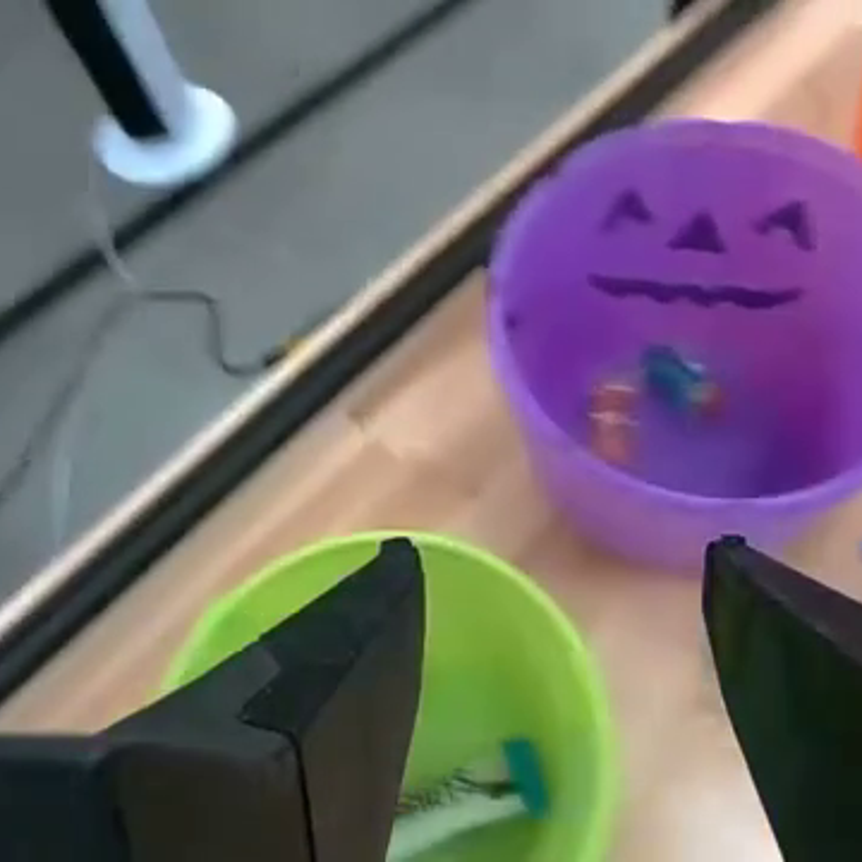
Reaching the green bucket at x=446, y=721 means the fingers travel 3.3 centimeters to the left, 17.3 centimeters down and 17.5 centimeters forward.
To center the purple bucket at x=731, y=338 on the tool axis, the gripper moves 11.2 centimeters to the right and 3.5 centimeters down.
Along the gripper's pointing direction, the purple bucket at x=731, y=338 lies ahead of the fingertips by 30.5 centimeters.
